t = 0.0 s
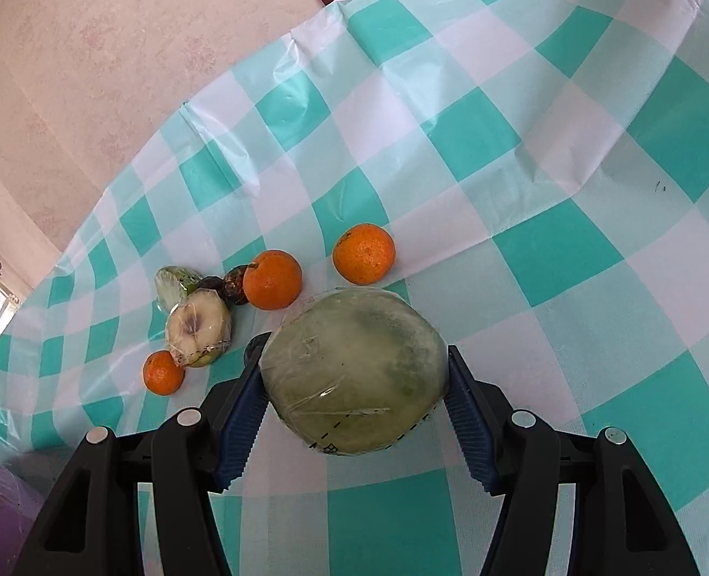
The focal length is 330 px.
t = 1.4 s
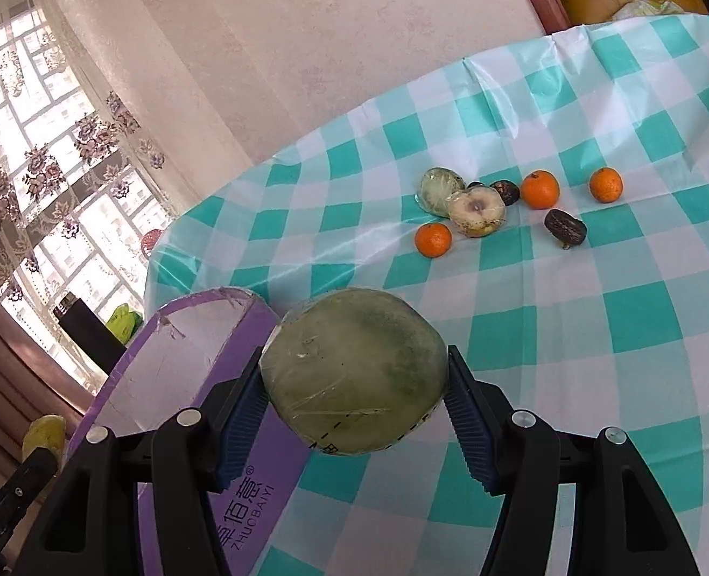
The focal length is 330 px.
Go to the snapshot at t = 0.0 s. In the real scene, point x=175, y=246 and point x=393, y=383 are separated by 12 in, point to point.
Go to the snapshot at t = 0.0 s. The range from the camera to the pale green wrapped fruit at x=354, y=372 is 4 in.
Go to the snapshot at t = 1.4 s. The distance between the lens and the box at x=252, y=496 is 8 in.
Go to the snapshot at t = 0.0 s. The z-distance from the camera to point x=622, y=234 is 5 in.
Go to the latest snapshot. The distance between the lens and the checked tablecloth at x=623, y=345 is 7 in.
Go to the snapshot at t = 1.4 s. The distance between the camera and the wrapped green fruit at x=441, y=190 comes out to 15 in.
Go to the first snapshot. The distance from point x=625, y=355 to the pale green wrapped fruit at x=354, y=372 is 4 in.
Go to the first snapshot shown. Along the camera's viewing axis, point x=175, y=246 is 12 in out.
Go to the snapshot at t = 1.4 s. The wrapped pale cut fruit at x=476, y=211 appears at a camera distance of 13 in.
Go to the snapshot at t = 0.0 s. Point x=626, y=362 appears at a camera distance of 4 in.
